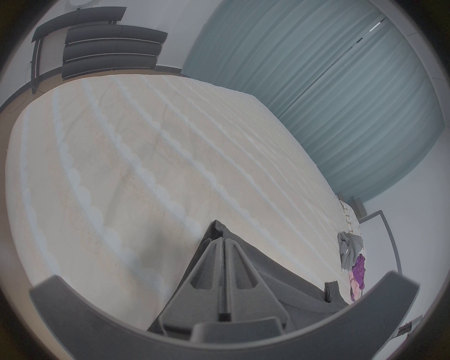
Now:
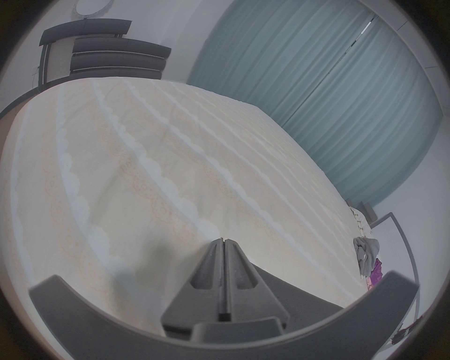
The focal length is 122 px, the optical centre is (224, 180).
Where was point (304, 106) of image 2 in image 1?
[302, 97]
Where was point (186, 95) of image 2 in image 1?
[179, 91]
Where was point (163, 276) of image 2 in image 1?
[159, 261]
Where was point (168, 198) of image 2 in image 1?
[162, 202]
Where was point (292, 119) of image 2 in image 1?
[289, 109]
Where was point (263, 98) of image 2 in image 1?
[260, 87]
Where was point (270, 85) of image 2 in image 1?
[269, 74]
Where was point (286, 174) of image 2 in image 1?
[272, 171]
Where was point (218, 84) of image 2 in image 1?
[215, 70]
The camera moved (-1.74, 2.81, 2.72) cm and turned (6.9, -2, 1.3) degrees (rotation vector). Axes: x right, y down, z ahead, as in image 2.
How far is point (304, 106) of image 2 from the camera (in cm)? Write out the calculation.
Match in image 1: (302, 97)
Lens distortion: too large to triangulate
Depth by eye ≈ 104.3 cm
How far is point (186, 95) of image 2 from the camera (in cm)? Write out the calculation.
Match in image 1: (179, 91)
Lens distortion: too large to triangulate
Depth by eye ≈ 30.3 cm
